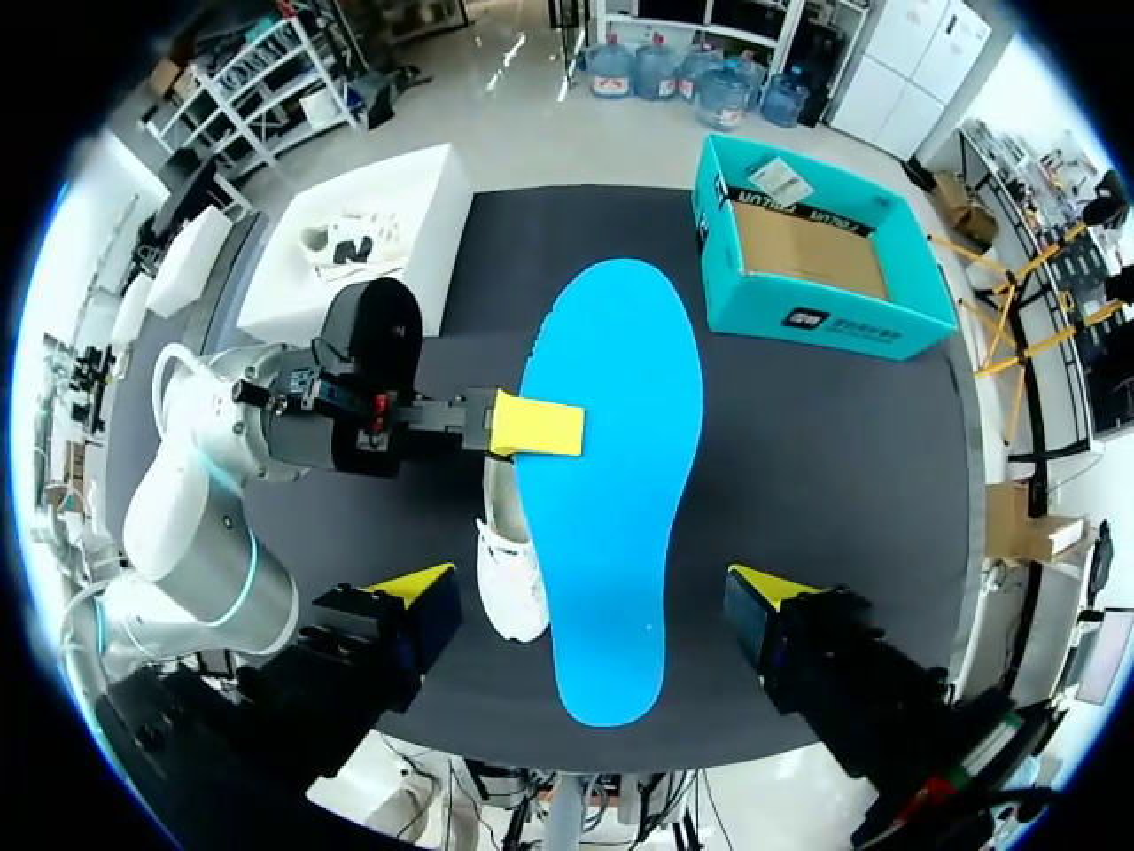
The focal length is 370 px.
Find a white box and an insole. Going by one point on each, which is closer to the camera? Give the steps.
White box: at (422, 185), depth: about 48.0 cm
Insole: at (615, 346), depth: about 17.5 cm
Compare the depths: 17.5 < 48.0
Closer to the camera: insole
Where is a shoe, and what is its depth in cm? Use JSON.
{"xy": [509, 580], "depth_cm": 38.1}
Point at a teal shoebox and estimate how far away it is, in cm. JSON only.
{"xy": [817, 257], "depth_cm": 52.8}
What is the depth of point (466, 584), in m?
0.457
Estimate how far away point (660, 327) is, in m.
0.176
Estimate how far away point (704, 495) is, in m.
0.471
